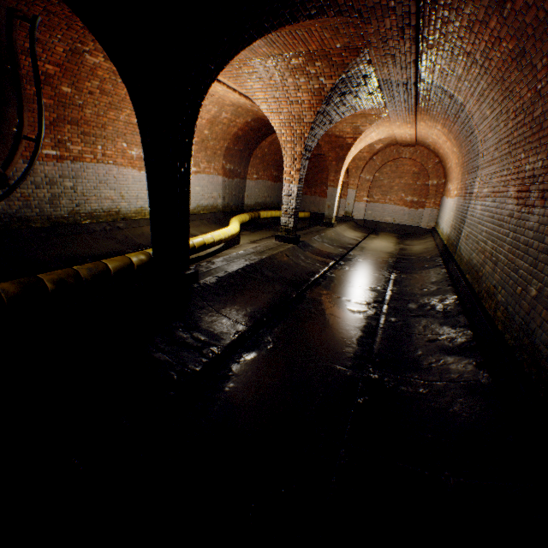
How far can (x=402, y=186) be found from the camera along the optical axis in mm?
15883

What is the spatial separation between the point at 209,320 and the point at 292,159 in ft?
19.0

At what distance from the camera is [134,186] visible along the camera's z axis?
893cm

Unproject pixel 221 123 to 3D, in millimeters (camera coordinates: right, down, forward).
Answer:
(-2089, -5960, 10867)

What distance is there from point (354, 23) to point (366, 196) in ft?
42.2

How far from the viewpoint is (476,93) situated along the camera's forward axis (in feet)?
17.4

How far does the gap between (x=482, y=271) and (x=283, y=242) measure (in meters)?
5.28

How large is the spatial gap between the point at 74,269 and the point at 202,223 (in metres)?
7.73

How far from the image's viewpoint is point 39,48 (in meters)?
5.48

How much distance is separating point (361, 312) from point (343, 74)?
516cm

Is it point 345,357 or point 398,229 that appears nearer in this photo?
point 345,357

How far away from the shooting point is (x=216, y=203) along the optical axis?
42.2ft

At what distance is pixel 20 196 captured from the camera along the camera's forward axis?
641 cm

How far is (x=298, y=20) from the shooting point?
4035 millimetres

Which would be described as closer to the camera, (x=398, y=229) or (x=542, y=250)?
(x=542, y=250)

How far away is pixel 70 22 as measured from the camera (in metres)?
5.04

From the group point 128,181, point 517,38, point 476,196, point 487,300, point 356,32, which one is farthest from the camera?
point 128,181

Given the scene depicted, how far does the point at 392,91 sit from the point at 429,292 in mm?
5145

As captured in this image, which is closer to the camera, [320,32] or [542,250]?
[542,250]

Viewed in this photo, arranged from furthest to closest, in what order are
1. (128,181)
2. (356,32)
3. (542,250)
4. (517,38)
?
(128,181) → (356,32) → (517,38) → (542,250)

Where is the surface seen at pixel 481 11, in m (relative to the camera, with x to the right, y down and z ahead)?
(2.62, -3.31, 3.46)

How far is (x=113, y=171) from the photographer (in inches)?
324

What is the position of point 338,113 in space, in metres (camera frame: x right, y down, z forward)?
(1.85, -4.59, 7.83)
